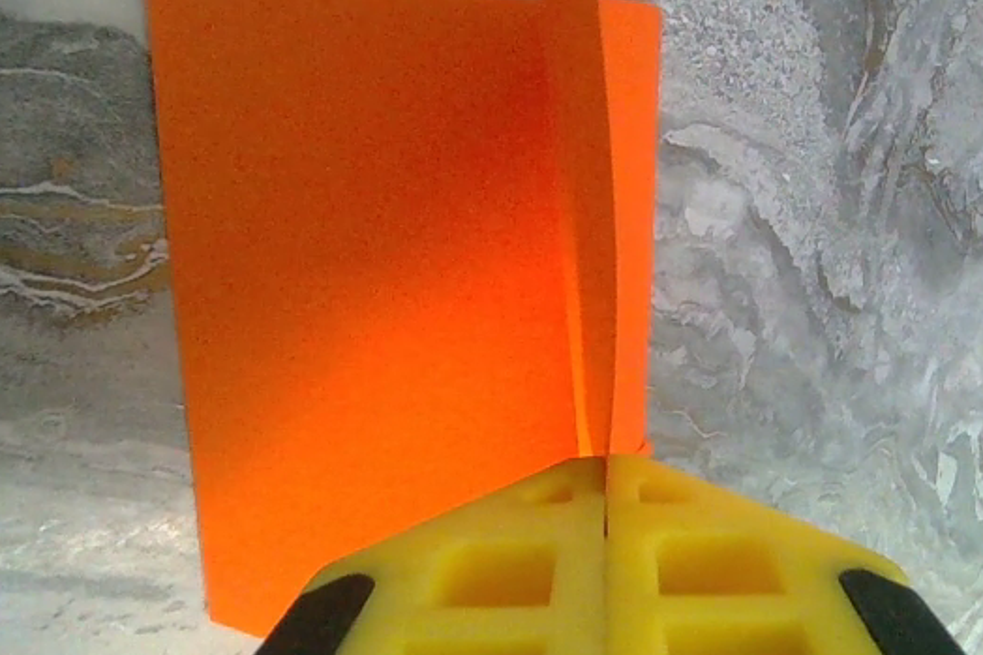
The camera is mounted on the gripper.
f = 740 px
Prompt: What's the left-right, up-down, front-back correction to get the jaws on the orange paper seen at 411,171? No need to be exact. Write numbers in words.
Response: three centimetres to the left / three centimetres up / four centimetres forward

